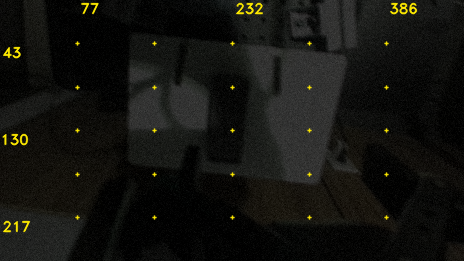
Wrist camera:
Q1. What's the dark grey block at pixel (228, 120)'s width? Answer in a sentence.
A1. The dark grey block at pixel (228, 120) has a width of 5.5 centimetres.

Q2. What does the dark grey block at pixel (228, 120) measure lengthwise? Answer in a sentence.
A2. The actual length of the dark grey block at pixel (228, 120) is close to 13.3 centimetres.

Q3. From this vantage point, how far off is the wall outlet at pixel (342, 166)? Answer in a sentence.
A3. From where the picture was taken, the wall outlet at pixel (342, 166) is about 96.3 centimetres away.

